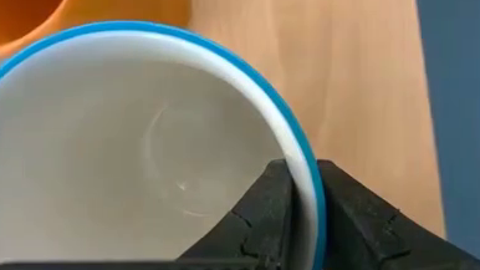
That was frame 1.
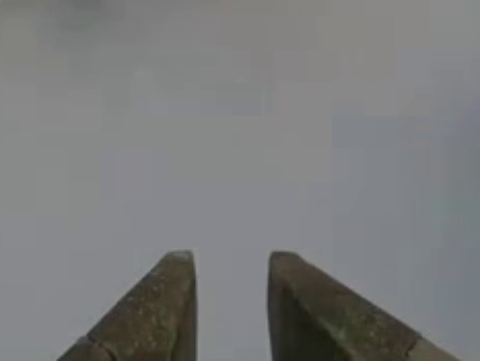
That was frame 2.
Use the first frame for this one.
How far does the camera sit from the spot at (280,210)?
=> 76 mm
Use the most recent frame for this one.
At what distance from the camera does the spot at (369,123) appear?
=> 331 mm
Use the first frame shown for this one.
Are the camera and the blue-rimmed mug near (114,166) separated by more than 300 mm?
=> No
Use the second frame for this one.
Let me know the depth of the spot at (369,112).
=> 333 mm
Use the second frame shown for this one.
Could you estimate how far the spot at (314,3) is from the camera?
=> 351 mm
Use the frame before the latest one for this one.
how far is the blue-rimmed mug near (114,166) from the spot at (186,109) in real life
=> 30 mm
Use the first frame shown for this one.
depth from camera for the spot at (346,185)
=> 88 mm
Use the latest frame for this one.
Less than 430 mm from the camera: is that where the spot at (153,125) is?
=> Yes
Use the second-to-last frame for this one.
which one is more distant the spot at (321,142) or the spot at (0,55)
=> The spot at (321,142)
